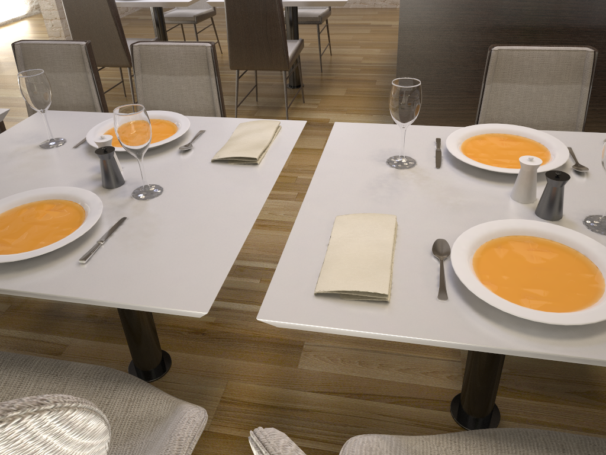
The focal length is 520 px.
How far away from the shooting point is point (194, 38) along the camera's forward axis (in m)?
5.99

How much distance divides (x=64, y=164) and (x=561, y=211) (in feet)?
4.39

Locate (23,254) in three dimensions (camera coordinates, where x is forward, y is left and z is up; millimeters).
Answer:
(1101, 587, -103)

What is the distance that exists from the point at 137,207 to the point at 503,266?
864 mm

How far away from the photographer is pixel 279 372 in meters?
1.81

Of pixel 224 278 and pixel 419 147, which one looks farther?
pixel 419 147

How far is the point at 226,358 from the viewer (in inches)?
73.7

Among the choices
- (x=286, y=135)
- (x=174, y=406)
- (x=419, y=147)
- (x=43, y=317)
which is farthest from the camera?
(x=43, y=317)

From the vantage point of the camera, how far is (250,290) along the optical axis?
2.19 m

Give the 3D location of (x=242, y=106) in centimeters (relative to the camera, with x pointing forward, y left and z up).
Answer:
(404, 47, 76)

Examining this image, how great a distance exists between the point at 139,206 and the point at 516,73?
1.40 metres

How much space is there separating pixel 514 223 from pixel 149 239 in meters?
0.80

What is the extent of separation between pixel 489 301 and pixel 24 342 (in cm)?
178

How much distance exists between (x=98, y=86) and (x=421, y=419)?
72.6 inches

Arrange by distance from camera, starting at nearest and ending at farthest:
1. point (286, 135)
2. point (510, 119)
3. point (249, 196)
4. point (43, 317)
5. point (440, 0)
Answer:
1. point (249, 196)
2. point (286, 135)
3. point (510, 119)
4. point (43, 317)
5. point (440, 0)

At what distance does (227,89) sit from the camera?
14.5 ft

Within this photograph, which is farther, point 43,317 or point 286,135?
point 43,317

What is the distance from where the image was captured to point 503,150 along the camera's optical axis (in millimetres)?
1452

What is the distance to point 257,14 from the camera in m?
3.26

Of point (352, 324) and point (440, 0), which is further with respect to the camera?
point (440, 0)

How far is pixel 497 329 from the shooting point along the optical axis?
905mm

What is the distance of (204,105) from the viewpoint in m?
2.21

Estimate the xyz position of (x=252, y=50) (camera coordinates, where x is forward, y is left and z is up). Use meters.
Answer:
(3.41, 0.33, 1.01)
